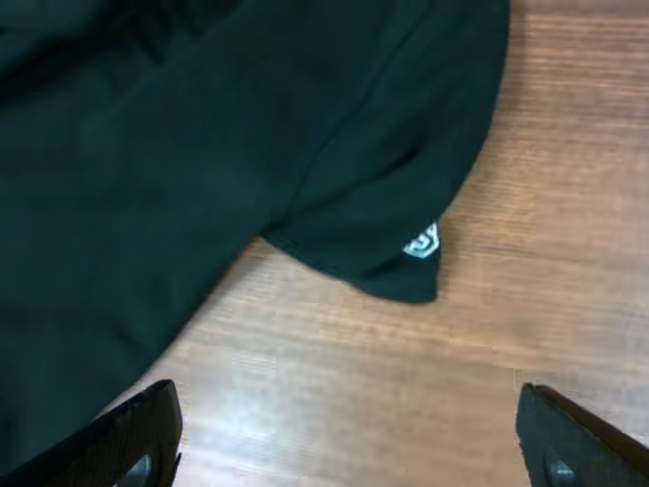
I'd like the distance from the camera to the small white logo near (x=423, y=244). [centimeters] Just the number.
19
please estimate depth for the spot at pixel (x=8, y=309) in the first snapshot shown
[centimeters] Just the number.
27
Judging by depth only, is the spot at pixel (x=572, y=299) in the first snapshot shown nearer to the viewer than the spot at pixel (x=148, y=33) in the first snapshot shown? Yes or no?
yes
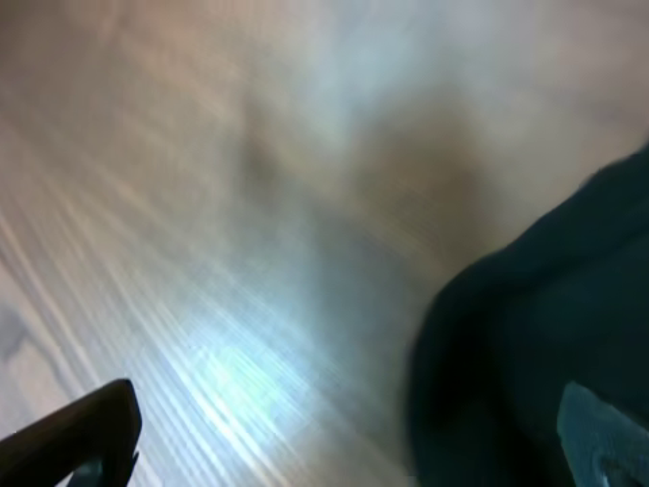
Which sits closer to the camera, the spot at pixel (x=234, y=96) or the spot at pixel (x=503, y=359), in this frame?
spot at pixel (x=503, y=359)
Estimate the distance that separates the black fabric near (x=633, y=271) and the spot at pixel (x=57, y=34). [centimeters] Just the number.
47
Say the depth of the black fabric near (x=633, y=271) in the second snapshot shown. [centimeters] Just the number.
17
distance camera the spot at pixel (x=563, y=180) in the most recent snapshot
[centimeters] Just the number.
18
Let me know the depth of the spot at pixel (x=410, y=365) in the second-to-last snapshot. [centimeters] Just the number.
21
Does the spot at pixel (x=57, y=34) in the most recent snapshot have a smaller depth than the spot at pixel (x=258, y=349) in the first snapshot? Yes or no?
no
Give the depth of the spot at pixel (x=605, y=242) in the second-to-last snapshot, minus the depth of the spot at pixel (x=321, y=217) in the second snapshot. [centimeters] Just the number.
-7
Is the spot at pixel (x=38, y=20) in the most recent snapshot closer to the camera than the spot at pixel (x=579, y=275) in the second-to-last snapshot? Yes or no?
no
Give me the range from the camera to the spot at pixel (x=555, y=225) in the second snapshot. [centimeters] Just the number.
18
